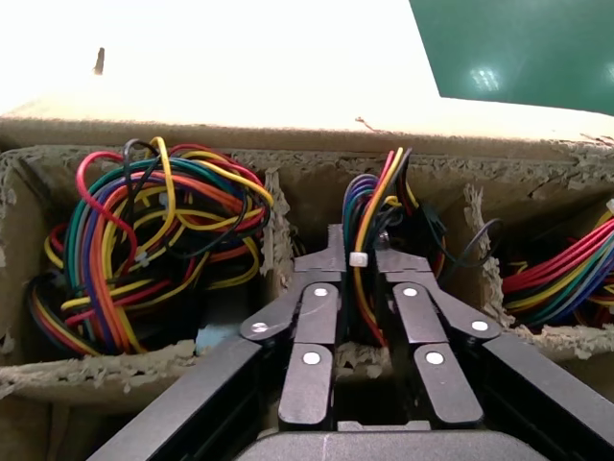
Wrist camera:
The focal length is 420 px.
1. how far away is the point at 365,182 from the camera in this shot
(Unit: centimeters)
The point at 365,182 sits about 15.4 cm away.
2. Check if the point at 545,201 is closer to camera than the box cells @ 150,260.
no
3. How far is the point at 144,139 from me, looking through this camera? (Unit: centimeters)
Looks like 15.6 cm.
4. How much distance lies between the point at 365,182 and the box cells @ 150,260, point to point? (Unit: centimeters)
My estimate is 8.4 cm.
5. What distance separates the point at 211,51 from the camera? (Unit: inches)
It's roughly 18.9 in from the lens.
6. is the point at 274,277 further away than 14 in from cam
no
